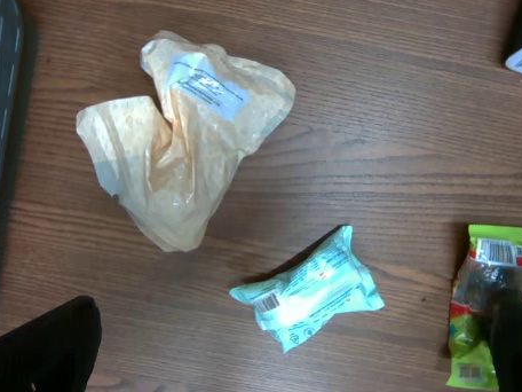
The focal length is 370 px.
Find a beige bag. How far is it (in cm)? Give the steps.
Position in the image: (166, 164)
Edges: (121, 204), (225, 51)
Apparent size = √((225 - 121)² + (204 - 51)²) = 185 px
True size ≈ 16.1 cm
Depth = focal length · true size / apparent size = 370 · 16.1 / 185 = 32.2 cm
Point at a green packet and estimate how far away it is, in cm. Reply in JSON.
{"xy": [516, 256], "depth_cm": 36.8}
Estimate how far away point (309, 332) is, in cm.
34.4
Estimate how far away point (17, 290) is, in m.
0.365
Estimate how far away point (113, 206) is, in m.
0.364
